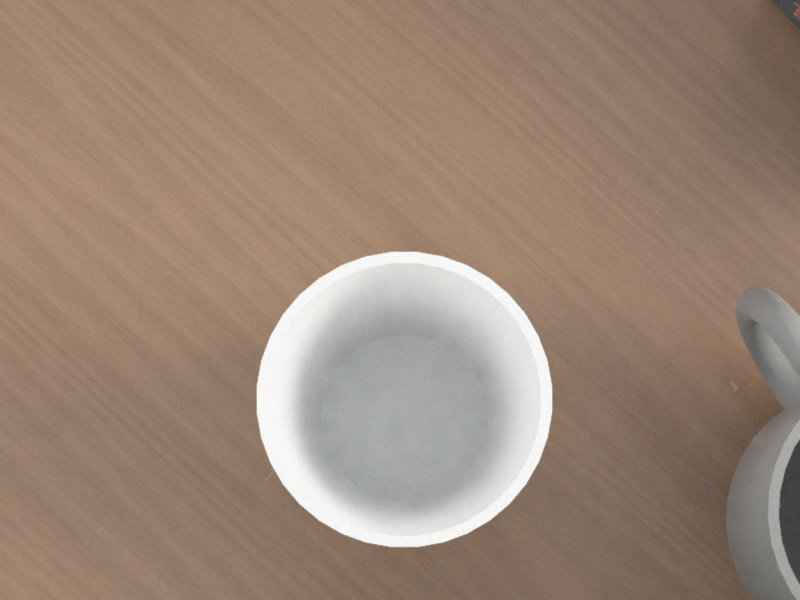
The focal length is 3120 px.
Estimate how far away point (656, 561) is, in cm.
96.9
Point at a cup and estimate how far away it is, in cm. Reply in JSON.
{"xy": [404, 399], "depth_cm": 96.9}
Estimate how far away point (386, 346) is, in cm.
97.0
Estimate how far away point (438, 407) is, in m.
0.969
